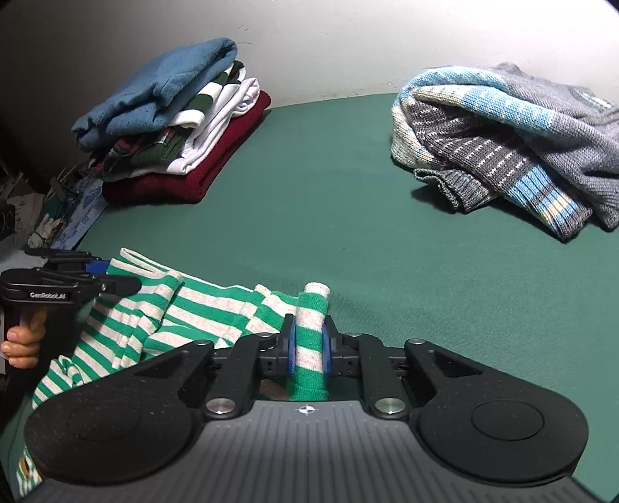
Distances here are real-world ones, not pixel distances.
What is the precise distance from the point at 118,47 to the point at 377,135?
57.3 centimetres

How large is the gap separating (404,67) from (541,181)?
9.95 inches

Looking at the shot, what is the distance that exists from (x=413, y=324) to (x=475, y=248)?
0.067 m

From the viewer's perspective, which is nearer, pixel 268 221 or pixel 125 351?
pixel 125 351

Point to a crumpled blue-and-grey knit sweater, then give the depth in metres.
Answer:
[503,135], 0.166 metres

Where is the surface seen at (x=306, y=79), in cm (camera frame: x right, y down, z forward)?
(-0.1, -25.4, 37.4)

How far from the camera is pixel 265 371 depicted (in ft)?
0.291

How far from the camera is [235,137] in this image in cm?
35.3

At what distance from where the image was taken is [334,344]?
0.101 metres

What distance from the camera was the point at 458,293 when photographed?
153mm

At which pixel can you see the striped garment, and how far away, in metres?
(201,310), 0.205 metres

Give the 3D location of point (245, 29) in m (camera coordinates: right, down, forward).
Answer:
(-0.091, -0.329, 0.328)

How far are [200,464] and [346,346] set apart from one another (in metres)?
0.070

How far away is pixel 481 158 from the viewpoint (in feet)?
0.552

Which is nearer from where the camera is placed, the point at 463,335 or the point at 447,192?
the point at 463,335

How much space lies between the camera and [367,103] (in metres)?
0.338

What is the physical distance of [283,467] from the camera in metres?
0.039

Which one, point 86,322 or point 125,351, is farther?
point 86,322

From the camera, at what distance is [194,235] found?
28.1 centimetres
